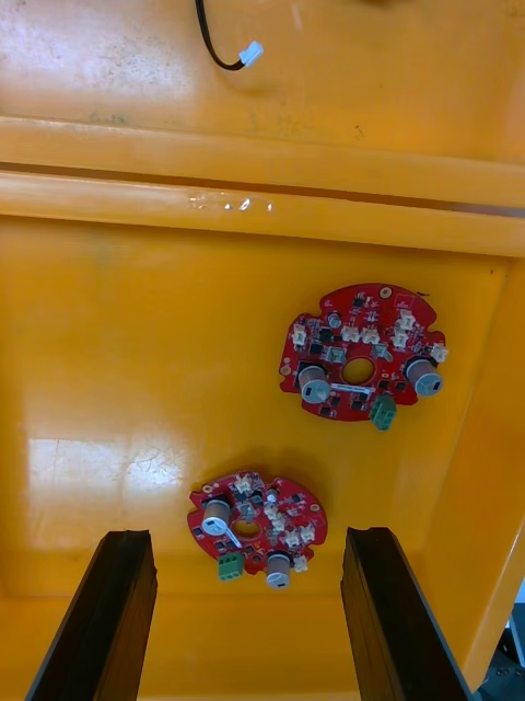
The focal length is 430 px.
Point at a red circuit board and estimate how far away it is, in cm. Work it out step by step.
Position in the image: (295, 507)
Edges: (192, 534), (322, 507)
Size in pixels = sqrt((322 - 192)^2 + (534 - 507)^2) = 133 px
Actual size: about 9.0 cm
Distance from the camera = focal length * actual size / size in pixels = 430 * 9.0 / 133 = 29.1 cm
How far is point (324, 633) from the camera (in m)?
0.306
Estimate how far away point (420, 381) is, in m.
0.236
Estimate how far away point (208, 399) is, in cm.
25.7
